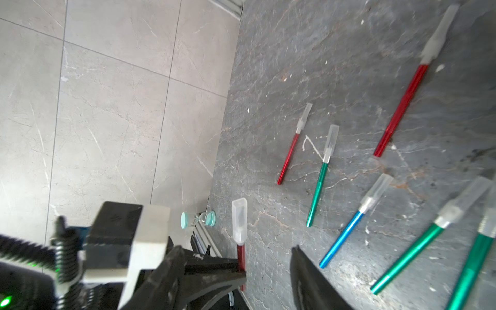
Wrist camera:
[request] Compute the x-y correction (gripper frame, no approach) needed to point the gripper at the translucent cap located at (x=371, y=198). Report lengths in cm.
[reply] 14.7 cm to the right; 4.0 cm down.
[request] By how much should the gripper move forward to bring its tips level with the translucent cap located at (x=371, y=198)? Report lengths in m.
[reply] Approximately 0.092 m.
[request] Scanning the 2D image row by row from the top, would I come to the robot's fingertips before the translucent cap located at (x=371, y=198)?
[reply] No.
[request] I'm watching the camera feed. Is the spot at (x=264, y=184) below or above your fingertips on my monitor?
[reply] Above.
